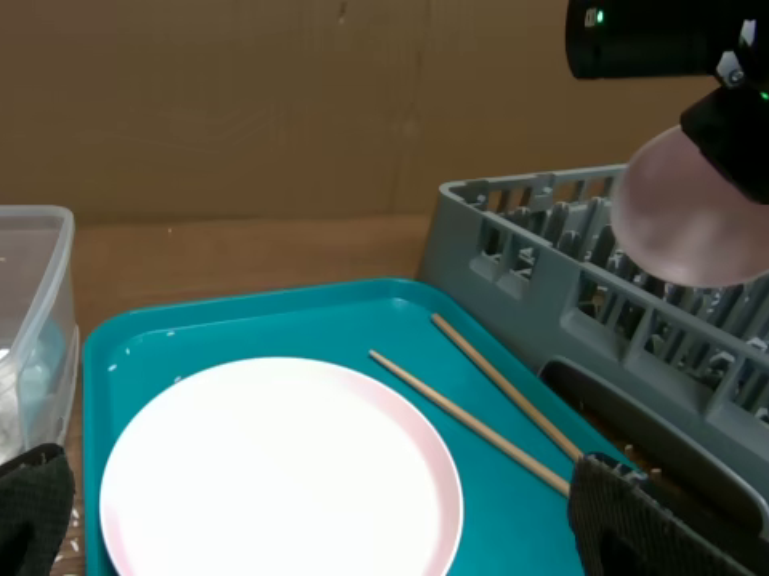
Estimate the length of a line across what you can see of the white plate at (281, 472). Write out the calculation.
Real size ≈ 18.6 cm
Edges: (106, 467), (454, 467)
Size in pixels = 454 - 106 = 348 px
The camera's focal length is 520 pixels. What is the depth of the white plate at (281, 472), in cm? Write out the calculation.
Distance from the camera = focal length * real size / size in pixels = 520 * 18.6 / 348 = 27.8 cm
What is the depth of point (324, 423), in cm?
33.3
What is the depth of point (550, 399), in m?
0.365
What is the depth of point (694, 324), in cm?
29.9
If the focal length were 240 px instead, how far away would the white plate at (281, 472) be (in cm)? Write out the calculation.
Distance from the camera = focal length * real size / size in pixels = 240 * 18.6 / 348 = 12.8 cm
